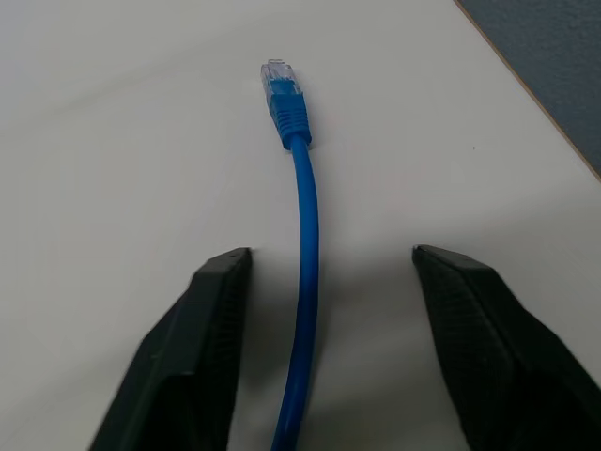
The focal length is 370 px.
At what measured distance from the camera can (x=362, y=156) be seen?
0.114 meters

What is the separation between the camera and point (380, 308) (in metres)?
0.096

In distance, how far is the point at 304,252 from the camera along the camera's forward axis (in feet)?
0.308

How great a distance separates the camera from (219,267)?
0.080 m

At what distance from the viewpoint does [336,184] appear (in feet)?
0.370

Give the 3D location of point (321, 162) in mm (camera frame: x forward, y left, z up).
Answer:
(116, -8, 22)

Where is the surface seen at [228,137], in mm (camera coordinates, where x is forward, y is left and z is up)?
(121, 22, 31)

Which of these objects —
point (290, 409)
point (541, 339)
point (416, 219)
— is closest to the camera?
point (541, 339)

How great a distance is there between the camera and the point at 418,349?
0.091 meters

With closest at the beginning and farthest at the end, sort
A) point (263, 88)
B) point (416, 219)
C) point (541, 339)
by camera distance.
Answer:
point (541, 339)
point (416, 219)
point (263, 88)

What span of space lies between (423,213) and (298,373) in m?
0.056

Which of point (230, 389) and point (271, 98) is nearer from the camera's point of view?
point (230, 389)

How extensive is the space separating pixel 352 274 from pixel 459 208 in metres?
0.037

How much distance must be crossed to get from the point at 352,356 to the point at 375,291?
0.057 feet

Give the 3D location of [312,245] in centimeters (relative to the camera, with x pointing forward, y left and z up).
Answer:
(9.4, -0.4, -0.4)

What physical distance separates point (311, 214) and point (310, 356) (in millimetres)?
35

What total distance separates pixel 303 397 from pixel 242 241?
43 mm

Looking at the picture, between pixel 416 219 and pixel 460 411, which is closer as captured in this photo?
pixel 460 411

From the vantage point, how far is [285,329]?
0.094 meters

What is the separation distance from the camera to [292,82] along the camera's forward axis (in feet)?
0.382

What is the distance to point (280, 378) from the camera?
0.089 meters

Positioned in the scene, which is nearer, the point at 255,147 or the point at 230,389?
the point at 230,389
